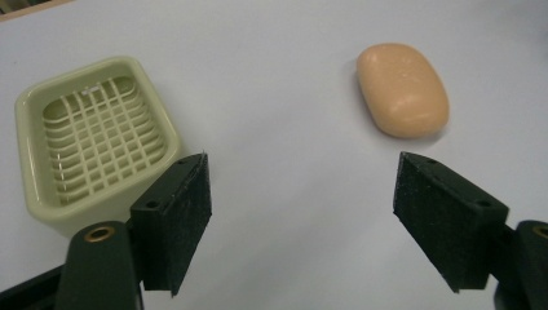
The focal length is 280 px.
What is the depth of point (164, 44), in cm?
27.2
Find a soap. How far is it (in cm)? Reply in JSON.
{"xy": [403, 91], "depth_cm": 19.3}
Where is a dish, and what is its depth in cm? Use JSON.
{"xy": [93, 138], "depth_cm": 18.6}
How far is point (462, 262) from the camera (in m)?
0.069
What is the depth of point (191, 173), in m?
0.085
